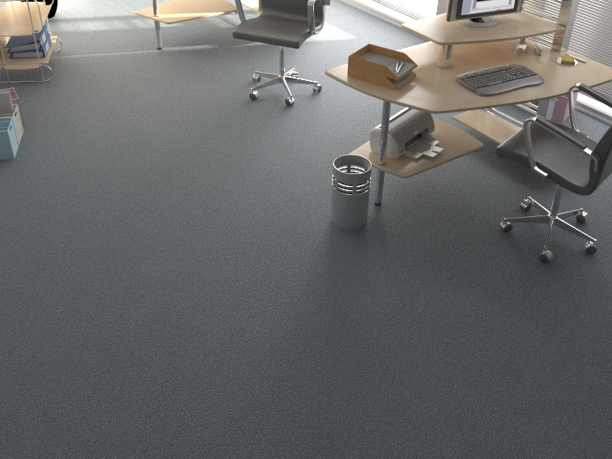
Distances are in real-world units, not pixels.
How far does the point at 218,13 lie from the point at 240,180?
220 centimetres

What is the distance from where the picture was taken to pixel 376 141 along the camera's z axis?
4.07 meters

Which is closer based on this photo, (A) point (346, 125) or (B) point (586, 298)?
(B) point (586, 298)

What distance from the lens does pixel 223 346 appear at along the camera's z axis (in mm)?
3250

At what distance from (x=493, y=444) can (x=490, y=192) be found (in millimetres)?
1895

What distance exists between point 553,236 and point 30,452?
282 cm

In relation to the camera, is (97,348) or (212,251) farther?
(212,251)

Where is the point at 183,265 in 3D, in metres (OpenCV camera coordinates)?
(-0.63, 0.18, 3.71)

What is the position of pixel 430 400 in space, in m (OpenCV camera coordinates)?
(0.52, 0.72, 3.01)

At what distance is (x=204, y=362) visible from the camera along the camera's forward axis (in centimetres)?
317

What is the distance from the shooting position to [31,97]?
17.1 feet

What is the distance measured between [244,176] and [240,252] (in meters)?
0.76

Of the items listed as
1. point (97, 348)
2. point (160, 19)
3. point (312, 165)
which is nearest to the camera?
point (97, 348)

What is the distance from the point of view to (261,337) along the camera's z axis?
3297mm

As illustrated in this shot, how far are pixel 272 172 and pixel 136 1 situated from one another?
3.41m

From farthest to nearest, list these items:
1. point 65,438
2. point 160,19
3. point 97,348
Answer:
point 160,19, point 97,348, point 65,438

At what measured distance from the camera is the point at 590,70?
4055mm

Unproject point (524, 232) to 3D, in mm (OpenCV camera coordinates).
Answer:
(1232, 18, 3998)

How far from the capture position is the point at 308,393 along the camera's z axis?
303cm

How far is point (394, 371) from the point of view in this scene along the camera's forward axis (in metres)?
3.14

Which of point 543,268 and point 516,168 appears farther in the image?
point 516,168

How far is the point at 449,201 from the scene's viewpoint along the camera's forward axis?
13.9 ft

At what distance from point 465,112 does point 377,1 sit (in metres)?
2.44
